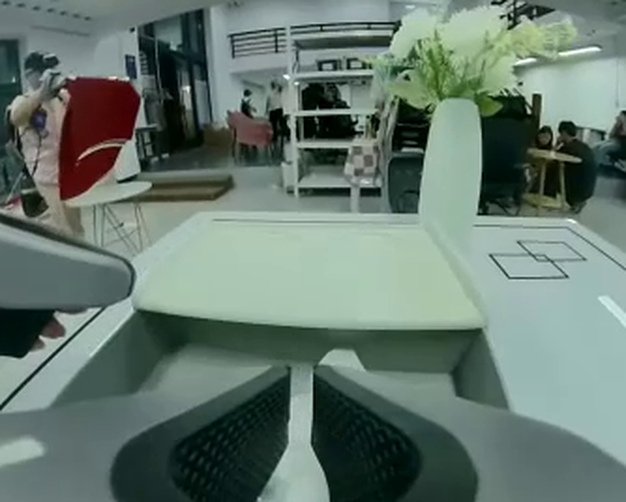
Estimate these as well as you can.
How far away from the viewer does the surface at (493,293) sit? 29.8 centimeters.
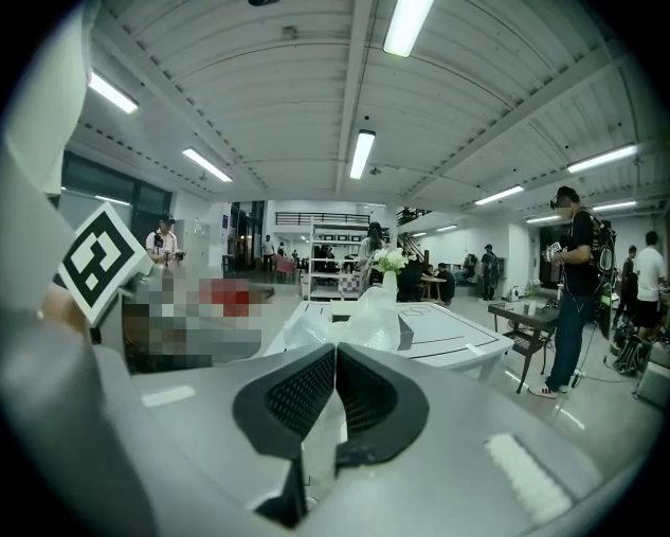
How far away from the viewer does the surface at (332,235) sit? 379.6 centimeters.
